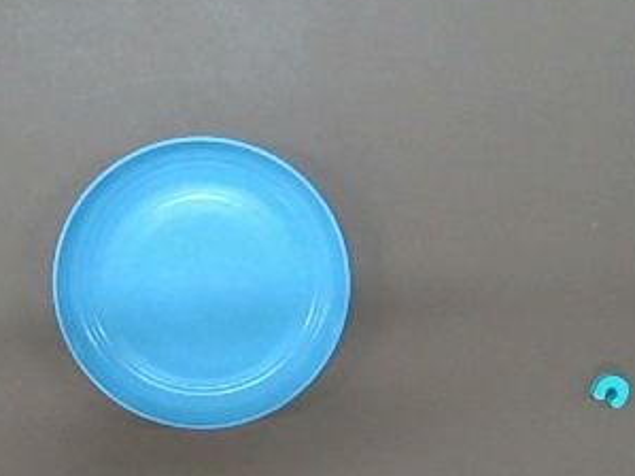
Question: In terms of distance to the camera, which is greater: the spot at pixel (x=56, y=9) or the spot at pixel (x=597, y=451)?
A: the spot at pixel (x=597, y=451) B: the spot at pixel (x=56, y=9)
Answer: A

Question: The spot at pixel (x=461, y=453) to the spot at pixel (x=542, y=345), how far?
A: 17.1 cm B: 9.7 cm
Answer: B

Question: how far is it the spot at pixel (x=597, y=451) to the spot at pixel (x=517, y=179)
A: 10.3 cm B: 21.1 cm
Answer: B

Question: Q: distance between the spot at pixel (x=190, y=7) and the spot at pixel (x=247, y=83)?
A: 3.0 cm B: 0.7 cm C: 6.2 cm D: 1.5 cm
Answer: C

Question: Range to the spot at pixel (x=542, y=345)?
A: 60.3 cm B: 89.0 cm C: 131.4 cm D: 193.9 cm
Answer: A

